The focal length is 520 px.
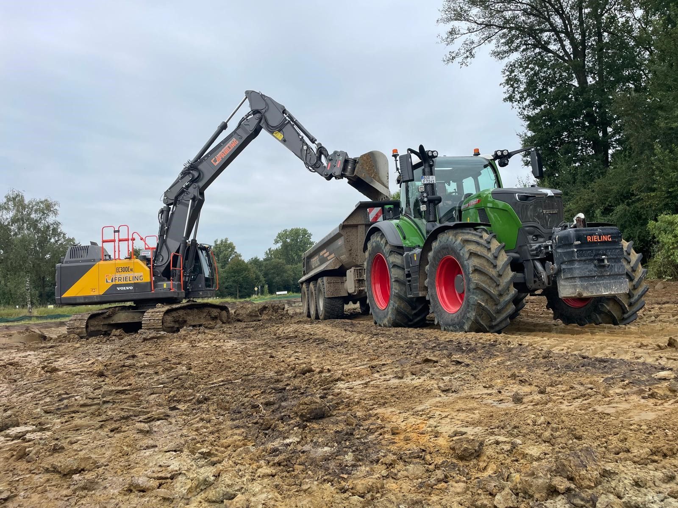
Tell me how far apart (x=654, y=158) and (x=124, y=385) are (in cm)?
1623

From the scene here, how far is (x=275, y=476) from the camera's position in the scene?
2588mm

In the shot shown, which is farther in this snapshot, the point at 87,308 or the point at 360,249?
the point at 87,308

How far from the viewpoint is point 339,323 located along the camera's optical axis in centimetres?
1076

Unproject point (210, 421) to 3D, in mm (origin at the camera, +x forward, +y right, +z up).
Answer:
(3654, -905, -1183)

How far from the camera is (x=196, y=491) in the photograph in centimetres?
248

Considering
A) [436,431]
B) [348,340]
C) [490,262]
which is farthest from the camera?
[348,340]

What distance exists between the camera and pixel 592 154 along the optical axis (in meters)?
22.0

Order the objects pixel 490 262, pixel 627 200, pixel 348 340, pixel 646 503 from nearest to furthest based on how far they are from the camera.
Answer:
pixel 646 503 < pixel 490 262 < pixel 348 340 < pixel 627 200

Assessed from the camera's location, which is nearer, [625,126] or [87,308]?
[625,126]

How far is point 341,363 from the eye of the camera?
214 inches

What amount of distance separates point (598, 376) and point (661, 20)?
17487 mm

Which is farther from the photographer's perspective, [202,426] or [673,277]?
[673,277]

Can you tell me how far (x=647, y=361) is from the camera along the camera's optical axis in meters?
4.08

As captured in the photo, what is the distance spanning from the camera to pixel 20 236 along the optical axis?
41.7 metres

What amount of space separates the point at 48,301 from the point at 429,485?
49.4 meters

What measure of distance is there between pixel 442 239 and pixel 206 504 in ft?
17.5

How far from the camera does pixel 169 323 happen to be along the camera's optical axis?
38.4 ft

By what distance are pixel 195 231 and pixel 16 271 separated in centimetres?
3531

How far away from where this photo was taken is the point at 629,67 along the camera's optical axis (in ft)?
70.9

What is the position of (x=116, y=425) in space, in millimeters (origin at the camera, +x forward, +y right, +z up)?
(3697, -1587, -1227)

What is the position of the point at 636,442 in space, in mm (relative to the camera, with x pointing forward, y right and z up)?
(2354, 1351, -856)

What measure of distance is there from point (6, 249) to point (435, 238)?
44.4 metres
